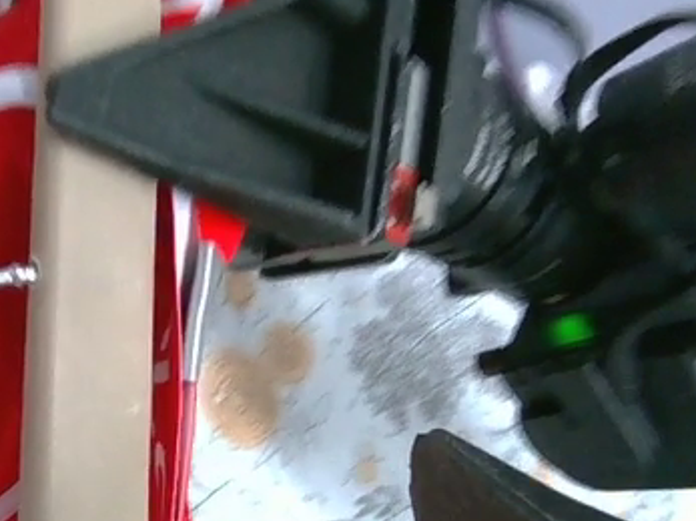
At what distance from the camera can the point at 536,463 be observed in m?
0.517

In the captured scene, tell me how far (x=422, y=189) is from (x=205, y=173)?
56mm

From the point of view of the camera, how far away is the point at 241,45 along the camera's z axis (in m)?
0.210

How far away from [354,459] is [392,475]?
2.6 cm

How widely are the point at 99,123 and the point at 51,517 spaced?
0.082 m

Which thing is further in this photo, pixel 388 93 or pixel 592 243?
pixel 592 243

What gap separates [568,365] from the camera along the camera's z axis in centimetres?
30.1

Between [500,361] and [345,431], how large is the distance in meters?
0.121

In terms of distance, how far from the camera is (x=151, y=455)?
0.182m

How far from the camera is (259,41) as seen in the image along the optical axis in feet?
0.703

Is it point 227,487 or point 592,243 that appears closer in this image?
point 592,243

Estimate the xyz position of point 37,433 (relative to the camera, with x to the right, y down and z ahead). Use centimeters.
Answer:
(-6.2, 3.4, 16.2)

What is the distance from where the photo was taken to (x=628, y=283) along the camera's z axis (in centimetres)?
29.9

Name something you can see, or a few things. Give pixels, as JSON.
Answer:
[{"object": "wooden clip hanger", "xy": [85, 307]}]

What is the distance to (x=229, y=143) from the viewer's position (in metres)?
0.203

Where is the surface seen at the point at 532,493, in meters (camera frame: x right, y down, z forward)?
(0.023, 0.030, 0.114)

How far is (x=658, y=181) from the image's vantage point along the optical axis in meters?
0.270
